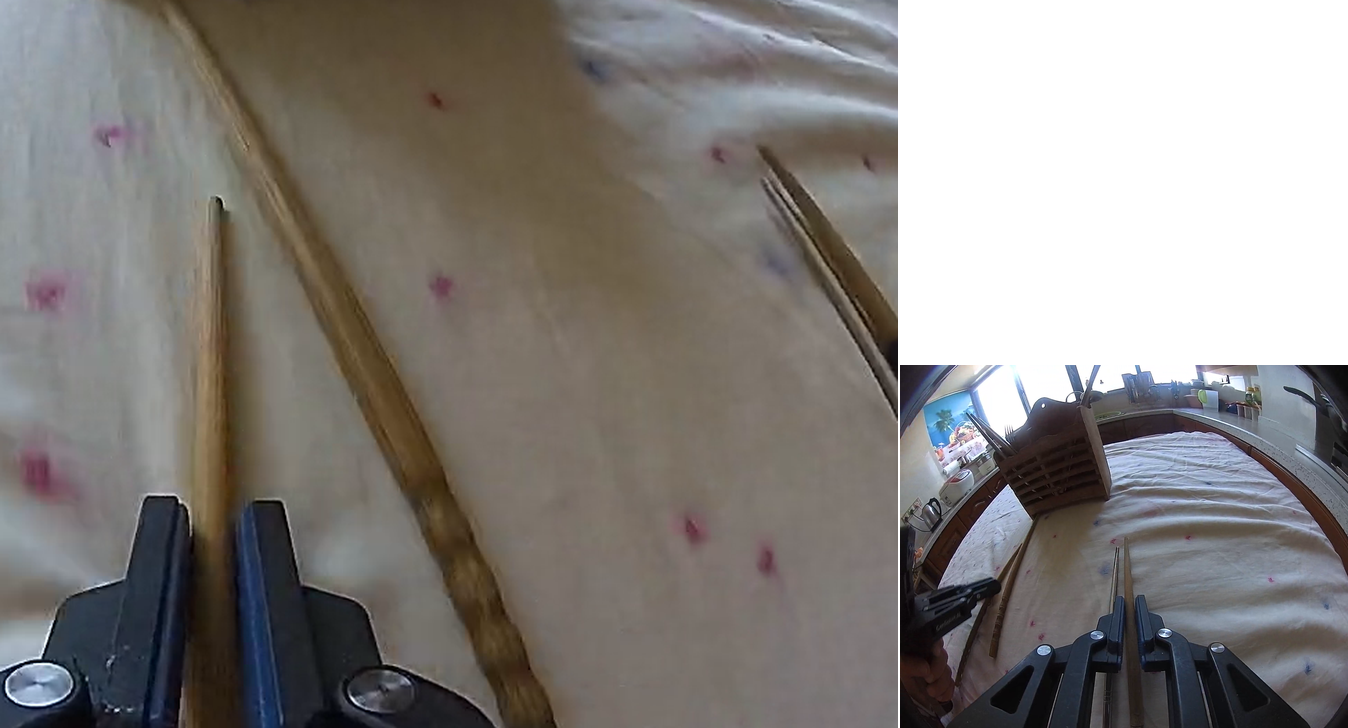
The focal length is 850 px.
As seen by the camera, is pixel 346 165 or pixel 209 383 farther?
pixel 346 165

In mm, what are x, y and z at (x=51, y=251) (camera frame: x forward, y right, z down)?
(141, -71, -20)

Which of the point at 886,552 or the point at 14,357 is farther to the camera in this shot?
the point at 886,552

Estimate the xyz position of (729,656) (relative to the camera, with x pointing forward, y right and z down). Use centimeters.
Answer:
(14.2, 5.3, 5.1)

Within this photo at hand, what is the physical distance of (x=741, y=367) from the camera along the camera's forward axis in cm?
18.1

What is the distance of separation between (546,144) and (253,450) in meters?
0.109

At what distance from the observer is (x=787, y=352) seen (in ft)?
0.621

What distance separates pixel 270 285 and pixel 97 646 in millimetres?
83

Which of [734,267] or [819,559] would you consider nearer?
[819,559]

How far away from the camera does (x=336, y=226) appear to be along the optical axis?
6.53 inches

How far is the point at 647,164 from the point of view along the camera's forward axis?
0.690ft

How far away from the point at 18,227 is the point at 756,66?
23.3 cm

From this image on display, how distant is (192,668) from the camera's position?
11.0cm

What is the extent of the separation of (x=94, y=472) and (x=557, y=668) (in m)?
0.079

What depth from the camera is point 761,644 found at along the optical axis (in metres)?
0.146

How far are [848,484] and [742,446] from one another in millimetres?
31

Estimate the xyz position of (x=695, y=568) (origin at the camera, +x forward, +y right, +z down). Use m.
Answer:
(0.150, 0.047, 0.037)

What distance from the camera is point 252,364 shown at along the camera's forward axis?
0.142m

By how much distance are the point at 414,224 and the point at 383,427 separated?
0.161 ft

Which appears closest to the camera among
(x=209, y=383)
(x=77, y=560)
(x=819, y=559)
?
(x=77, y=560)

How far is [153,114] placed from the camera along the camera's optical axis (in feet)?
0.549

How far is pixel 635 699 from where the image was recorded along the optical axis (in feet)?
0.434

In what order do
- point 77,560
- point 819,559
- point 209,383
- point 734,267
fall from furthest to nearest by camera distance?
point 734,267, point 819,559, point 209,383, point 77,560
